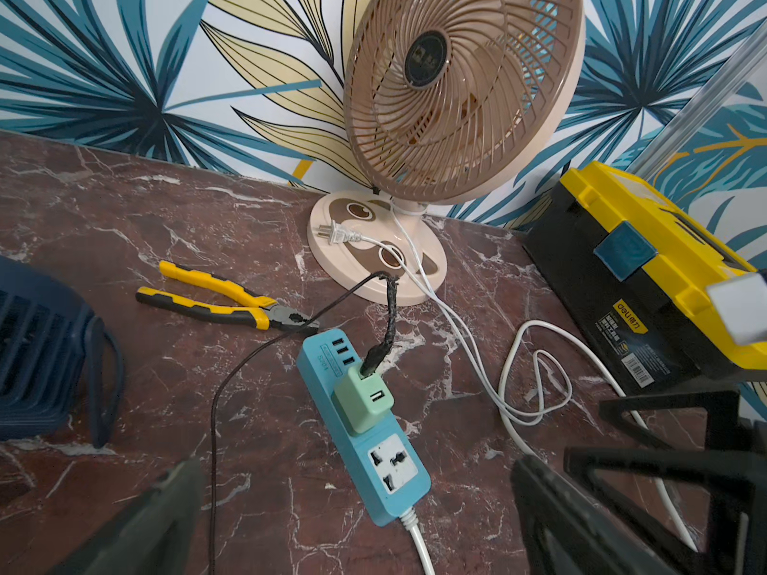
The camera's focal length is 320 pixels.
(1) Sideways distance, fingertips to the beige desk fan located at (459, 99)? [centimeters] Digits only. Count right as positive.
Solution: 9.6
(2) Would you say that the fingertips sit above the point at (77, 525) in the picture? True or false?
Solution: true
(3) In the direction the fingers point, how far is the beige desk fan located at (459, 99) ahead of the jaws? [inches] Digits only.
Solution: 10.8
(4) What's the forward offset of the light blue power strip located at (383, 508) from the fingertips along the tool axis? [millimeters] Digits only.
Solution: 85
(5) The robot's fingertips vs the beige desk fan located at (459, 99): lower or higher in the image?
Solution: lower
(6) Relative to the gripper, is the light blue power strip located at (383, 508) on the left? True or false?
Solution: false
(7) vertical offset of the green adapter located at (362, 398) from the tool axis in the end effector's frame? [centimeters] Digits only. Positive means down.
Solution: 9.3
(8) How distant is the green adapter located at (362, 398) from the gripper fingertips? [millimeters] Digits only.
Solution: 151
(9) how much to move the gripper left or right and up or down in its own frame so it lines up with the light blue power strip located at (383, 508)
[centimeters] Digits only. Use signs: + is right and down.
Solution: [2.1, 16.5]
